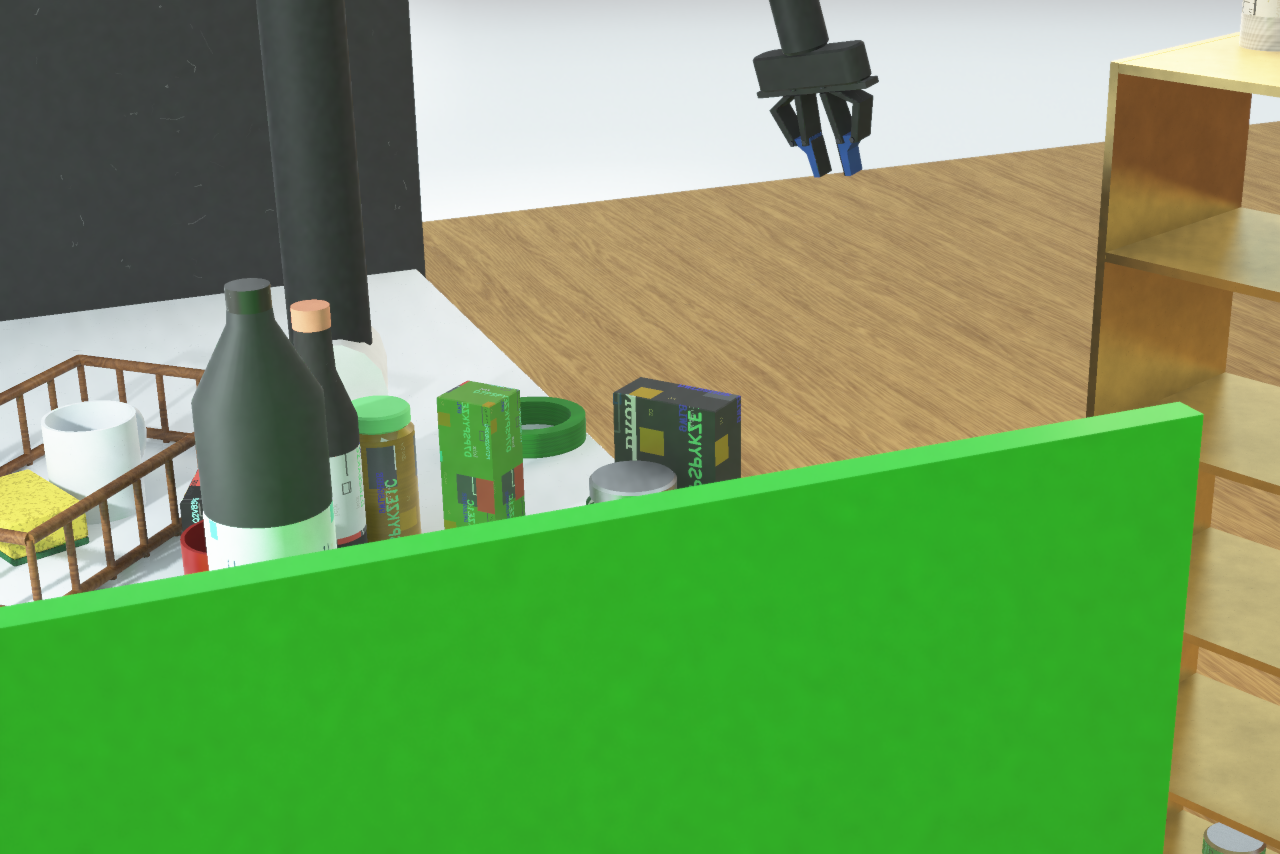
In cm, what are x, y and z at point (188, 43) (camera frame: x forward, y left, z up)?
(220.0, 51.8, 44.0)

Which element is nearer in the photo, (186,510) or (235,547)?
(235,547)

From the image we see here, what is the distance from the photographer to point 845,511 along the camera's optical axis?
903 mm

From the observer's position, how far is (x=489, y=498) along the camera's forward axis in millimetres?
1368

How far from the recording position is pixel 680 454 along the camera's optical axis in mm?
1431

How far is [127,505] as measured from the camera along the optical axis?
168.4 cm

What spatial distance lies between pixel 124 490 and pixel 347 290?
27.3 centimetres

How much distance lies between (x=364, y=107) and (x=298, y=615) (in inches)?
61.70

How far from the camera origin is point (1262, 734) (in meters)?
2.58

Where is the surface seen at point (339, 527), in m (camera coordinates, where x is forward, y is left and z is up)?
(1.523, 0.239, -0.080)

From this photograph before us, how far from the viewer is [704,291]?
5332 mm

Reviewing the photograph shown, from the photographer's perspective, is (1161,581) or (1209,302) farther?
(1209,302)

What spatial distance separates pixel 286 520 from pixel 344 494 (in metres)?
0.24

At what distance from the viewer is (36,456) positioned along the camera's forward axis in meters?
1.81

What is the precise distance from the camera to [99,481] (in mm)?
1662

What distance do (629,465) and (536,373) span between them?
3.33 metres
